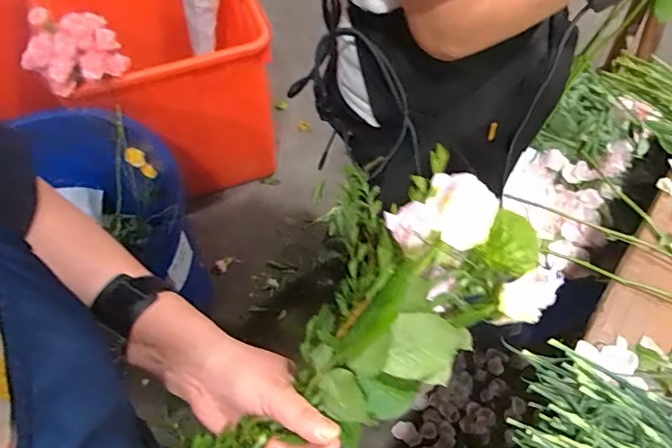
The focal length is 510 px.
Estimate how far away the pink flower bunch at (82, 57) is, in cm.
105.2
